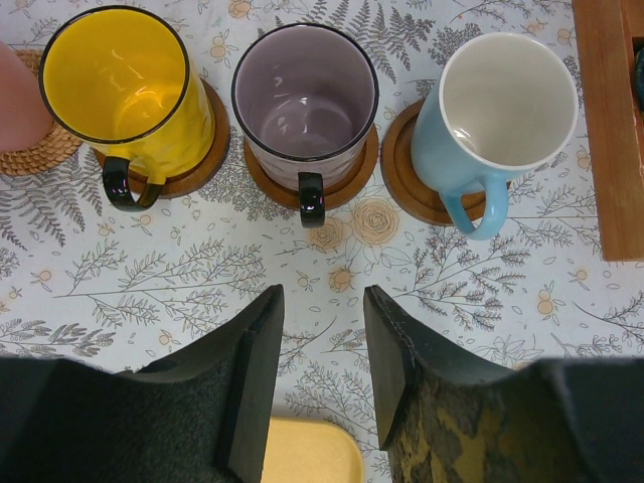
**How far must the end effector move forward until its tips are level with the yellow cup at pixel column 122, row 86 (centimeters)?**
20.0

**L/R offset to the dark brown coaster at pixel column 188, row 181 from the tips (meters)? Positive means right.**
-0.108

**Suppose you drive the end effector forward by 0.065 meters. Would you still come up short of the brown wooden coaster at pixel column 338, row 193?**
Yes

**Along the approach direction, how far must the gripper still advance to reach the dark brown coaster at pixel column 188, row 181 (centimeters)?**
15.6

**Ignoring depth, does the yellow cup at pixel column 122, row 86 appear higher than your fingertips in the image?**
Yes

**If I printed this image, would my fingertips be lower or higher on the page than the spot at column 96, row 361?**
Higher

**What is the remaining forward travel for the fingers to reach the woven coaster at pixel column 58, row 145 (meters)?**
0.182

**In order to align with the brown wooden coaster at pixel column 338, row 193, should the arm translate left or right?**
right

